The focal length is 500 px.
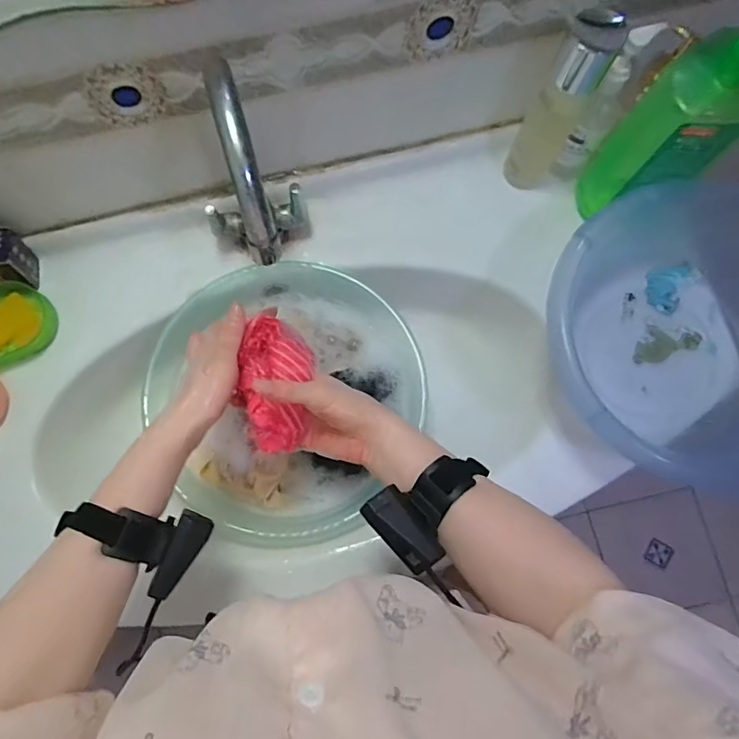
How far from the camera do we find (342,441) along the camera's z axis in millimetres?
460

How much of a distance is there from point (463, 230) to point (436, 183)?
0.218 feet

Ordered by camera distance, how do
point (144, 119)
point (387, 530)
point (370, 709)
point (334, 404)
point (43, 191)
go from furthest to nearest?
point (43, 191) > point (144, 119) > point (334, 404) > point (387, 530) > point (370, 709)

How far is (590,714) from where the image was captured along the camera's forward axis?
0.812 feet

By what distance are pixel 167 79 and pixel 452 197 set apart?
0.34 meters

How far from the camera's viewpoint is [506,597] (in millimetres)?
352

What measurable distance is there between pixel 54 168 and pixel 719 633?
29.55 inches

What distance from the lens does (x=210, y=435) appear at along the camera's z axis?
59.3 centimetres

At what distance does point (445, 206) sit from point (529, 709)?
53.4cm

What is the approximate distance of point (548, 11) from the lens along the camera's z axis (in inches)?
19.92

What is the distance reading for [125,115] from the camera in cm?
47.9

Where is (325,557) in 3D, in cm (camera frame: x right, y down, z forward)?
(-5.1, 21.3, 54.2)

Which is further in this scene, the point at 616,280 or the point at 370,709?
the point at 616,280

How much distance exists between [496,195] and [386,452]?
1.234ft

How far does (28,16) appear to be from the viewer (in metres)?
0.36

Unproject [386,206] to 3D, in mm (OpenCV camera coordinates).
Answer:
(19, -199, 630)

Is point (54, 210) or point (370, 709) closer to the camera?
point (370, 709)

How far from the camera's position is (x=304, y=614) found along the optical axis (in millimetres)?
322

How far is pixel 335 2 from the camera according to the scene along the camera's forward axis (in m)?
0.43

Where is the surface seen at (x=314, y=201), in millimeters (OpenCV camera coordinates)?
(-70, -204, 618)

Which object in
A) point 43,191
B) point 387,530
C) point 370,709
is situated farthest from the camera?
point 43,191

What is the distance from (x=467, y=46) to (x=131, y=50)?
31.7cm

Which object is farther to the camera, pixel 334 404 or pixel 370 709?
pixel 334 404
